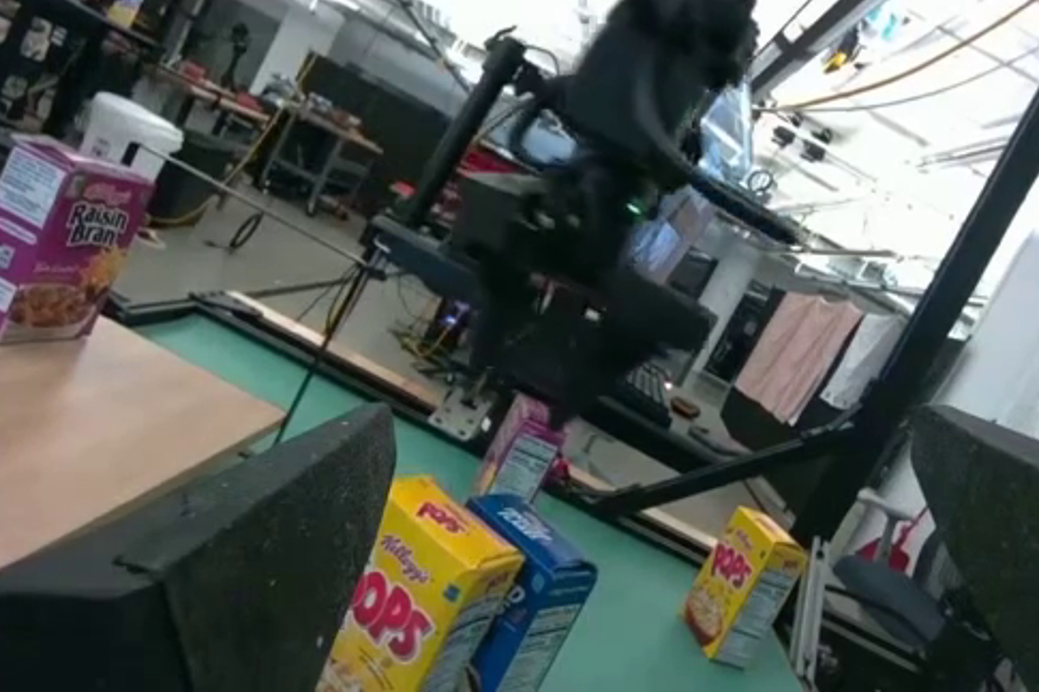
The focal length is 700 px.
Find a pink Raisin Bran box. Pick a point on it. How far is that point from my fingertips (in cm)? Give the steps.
Where the fingertips would meet: at (659, 434), depth: about 11.0 cm
Pink Raisin Bran box: at (67, 202), depth: about 42.3 cm
Forward = object depth - fingertip depth = 42.3 - 11.0 = 31.3 cm
Right of the fingertips: about -33.5 cm
Down from the fingertips: about -8.7 cm
Straight-line distance = sqrt(forward^2 + right^2 + down^2) = sqrt(31.3^2 + (-33.5)^2 + (-8.7)^2) = 46.7 cm
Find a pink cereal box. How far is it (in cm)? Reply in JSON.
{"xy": [525, 448], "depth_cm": 56.4}
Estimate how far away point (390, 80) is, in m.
4.286
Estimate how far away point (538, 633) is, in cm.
35.2
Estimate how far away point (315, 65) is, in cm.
423.3
